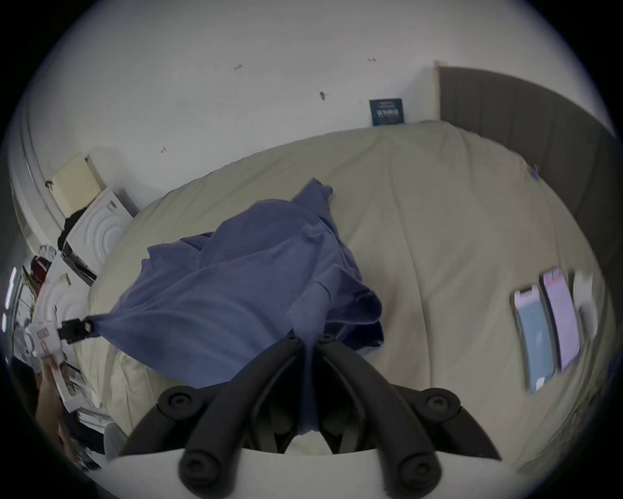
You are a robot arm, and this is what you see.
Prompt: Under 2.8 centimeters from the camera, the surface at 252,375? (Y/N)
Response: N

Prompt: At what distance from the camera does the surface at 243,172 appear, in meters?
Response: Depth: 0.618 meters.

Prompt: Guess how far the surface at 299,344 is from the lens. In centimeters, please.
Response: The surface at 299,344 sits about 8.6 centimeters away.

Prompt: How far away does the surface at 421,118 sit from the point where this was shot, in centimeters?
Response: I'd say 71.3 centimeters.

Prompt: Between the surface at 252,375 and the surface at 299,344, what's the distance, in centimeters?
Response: About 3.1 centimeters apart.

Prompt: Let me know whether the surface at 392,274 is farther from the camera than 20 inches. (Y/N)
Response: N

